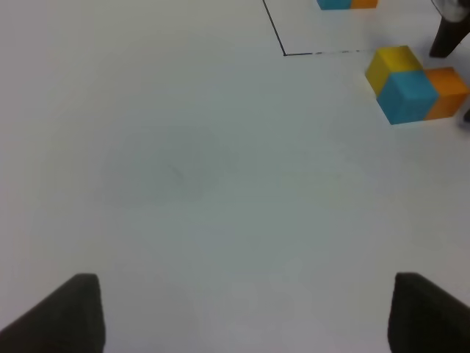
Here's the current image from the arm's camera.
Before approaching the small matte yellow cube at <397, 59>, the arm must first move 17 centimetres right and 0 centimetres up.
The axial distance from the jaws to the small matte yellow cube at <397, 59> is 39 centimetres.
